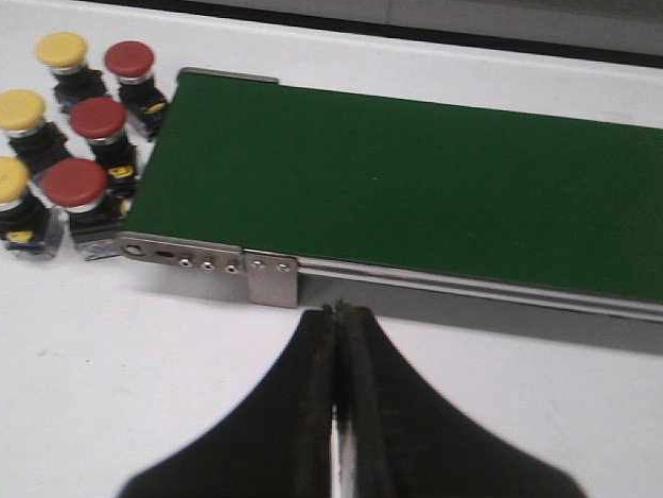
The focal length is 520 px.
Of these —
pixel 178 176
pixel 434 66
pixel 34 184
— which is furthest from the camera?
pixel 434 66

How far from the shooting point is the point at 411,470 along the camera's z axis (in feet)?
0.202

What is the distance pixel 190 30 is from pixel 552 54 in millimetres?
381

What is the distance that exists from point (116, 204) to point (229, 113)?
0.338 feet

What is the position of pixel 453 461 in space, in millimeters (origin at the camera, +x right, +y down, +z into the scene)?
(15, 25, 64)

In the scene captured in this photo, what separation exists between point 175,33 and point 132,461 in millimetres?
405

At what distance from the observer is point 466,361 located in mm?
367

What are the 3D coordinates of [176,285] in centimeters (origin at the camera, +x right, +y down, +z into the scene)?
(-11.3, 2.6, 38.2)

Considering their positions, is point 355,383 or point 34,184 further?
point 34,184

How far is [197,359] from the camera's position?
1.165 feet

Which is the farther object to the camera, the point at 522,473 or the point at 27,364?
the point at 27,364

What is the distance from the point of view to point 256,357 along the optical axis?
1.176ft

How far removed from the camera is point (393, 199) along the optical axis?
34.7 cm

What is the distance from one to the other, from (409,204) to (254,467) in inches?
11.66

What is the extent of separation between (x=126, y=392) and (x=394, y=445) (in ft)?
1.032

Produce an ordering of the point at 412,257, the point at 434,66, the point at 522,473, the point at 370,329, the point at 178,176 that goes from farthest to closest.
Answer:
the point at 434,66, the point at 178,176, the point at 412,257, the point at 370,329, the point at 522,473

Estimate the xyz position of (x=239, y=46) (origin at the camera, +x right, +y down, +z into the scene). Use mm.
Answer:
(-94, -206, 522)

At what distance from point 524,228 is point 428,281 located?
0.248ft

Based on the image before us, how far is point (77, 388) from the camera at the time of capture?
0.341 metres

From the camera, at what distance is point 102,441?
1.069 ft

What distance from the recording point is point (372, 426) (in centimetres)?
7.3

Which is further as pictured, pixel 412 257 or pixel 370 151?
pixel 370 151

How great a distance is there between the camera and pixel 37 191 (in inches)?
16.28
